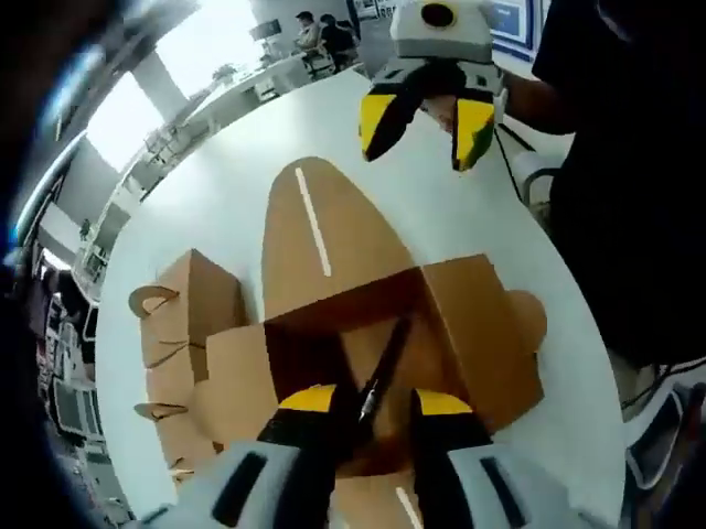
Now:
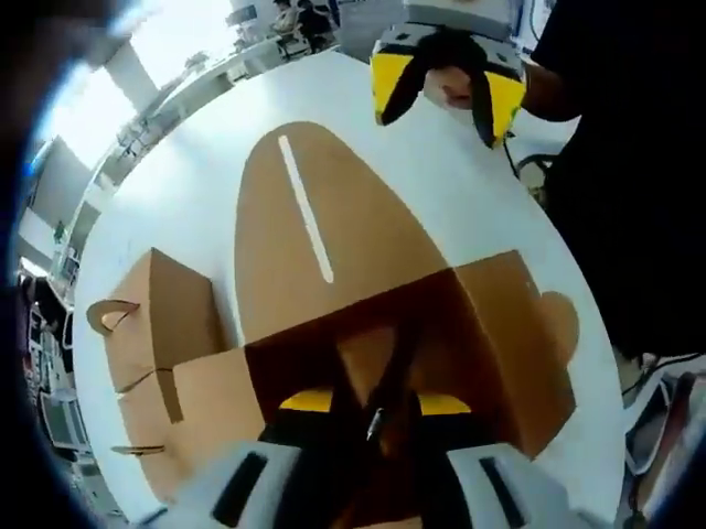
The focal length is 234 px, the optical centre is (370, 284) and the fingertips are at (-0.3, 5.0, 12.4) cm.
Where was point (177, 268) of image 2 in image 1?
[211, 266]
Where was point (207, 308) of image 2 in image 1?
[235, 300]
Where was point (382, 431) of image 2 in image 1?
[373, 413]
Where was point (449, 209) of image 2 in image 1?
[441, 222]
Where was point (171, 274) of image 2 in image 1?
[207, 271]
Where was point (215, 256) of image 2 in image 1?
[243, 260]
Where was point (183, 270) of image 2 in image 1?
[217, 268]
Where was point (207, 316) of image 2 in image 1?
[234, 307]
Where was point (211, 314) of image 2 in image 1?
[237, 306]
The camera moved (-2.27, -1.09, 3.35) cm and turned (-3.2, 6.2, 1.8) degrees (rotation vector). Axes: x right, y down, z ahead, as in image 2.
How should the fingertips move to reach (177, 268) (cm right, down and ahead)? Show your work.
Same point in image 1: (211, 266)
Lens distortion: too large to triangulate
Depth by eye ≈ 14.6 cm
Right of the camera ≈ -16.4 cm
Down from the camera ≈ -1.4 cm
From the fingertips = (right, down, depth) - fingertips = (-16.4, -1.4, 14.6) - (-0.3, 5.0, 12.4) = (-16.1, -6.4, 2.2) cm
Between the fingers? no
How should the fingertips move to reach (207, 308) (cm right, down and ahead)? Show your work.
Same point in image 1: (235, 300)
Lens distortion: too large to triangulate
Depth by eye ≈ 17.3 cm
Right of the camera ≈ -14.8 cm
Down from the camera ≈ 2.1 cm
From the fingertips = (right, down, depth) - fingertips = (-14.8, 2.1, 17.3) - (-0.3, 5.0, 12.4) = (-14.5, -2.9, 4.9) cm
Between the fingers? no
